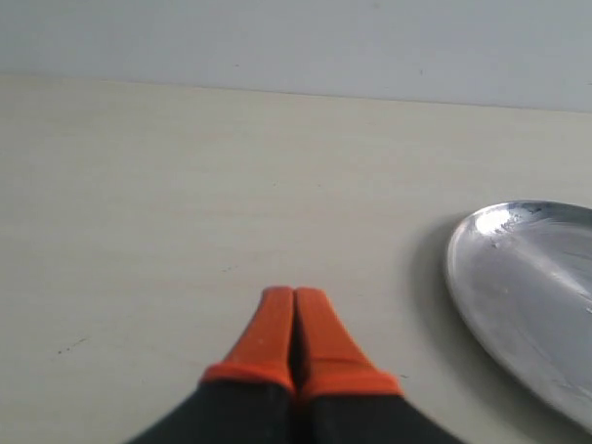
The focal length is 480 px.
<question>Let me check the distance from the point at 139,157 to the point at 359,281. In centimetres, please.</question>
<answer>Straight line: 26 centimetres.</answer>
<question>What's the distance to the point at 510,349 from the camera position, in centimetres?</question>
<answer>Roughly 34 centimetres.</answer>
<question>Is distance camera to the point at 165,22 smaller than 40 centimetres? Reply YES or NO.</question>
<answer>NO</answer>
